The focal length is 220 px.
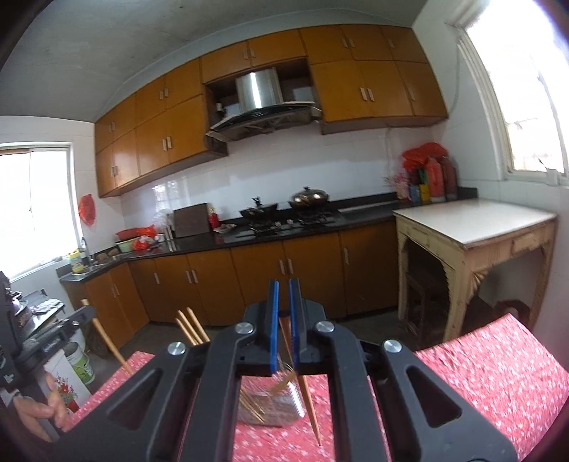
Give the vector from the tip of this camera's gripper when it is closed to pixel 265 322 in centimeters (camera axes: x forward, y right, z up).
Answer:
(-4.4, -0.9, -0.1)

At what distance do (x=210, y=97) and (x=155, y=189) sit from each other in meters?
1.178

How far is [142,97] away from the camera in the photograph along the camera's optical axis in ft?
5.016

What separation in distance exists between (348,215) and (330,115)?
75.9 centimetres

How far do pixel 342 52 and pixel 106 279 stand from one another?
2.711 metres

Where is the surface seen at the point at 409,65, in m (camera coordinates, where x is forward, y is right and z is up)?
(1.188, 1.042, 1.380)

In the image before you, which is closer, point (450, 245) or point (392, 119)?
point (450, 245)

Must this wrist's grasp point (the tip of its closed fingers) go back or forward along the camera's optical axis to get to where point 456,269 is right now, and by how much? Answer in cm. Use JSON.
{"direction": "forward", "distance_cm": 45.8}

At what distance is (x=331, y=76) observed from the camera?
51.90 inches

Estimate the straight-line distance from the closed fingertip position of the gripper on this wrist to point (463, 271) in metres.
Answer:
0.741

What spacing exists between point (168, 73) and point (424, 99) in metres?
2.276

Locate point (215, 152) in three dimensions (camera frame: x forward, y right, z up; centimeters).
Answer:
(170.7, -57.7, 67.4)

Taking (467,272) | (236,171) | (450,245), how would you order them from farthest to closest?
1. (236,171)
2. (450,245)
3. (467,272)

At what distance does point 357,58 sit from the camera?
124.7 centimetres

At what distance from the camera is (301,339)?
0.075 m

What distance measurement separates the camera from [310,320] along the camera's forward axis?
0.087m

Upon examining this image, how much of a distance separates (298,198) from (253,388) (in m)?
1.339

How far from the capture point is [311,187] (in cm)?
188.2

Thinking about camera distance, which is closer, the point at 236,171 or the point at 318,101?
the point at 318,101

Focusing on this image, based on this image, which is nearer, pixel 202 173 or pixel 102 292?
pixel 102 292

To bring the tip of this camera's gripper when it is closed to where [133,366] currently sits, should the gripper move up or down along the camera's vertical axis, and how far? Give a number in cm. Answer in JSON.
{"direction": "down", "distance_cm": 38.5}

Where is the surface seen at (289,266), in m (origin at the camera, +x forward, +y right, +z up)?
(1.470, 0.037, -0.234)

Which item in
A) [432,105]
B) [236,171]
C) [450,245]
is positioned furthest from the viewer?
[236,171]

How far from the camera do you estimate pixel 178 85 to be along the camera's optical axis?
4.813ft

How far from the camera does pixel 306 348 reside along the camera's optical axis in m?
0.072

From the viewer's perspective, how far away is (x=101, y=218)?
188.2 cm

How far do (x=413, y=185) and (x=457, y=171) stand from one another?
1.465 ft
